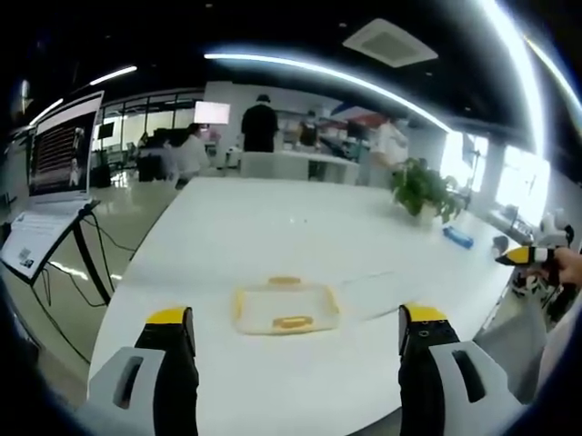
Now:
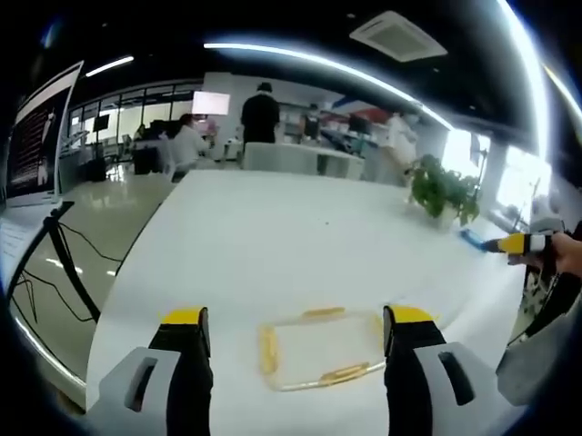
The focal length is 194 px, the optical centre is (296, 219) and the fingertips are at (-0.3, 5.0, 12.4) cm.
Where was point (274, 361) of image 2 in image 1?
[240, 310]
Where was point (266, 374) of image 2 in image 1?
[234, 320]
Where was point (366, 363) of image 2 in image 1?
[311, 318]
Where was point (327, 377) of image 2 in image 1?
[278, 324]
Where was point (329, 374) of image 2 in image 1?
[279, 321]
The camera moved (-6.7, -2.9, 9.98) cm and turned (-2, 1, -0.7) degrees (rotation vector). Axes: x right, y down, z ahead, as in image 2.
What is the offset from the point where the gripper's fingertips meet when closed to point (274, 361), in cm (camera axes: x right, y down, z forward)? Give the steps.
Match in image 1: (240, 310)
Lens distortion: too large to triangulate
Depth: about 18.8 cm
Right of the camera: about -2.7 cm
Down from the camera: about 17.2 cm
From the fingertips = (right, down, depth) - fingertips = (-2.7, 17.2, 18.8) - (-0.3, 5.0, 12.4) = (-2.4, 12.2, 6.4) cm
Between the fingers? no
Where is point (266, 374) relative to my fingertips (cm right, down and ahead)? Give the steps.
Match in image 1: (234, 320)
Lens distortion: too large to triangulate
Depth: about 16.9 cm
Right of the camera: about -3.5 cm
Down from the camera: about 18.0 cm
From the fingertips = (right, down, depth) - fingertips = (-3.5, 18.0, 16.9) - (-0.3, 5.0, 12.4) = (-3.2, 13.0, 4.5) cm
Between the fingers? no
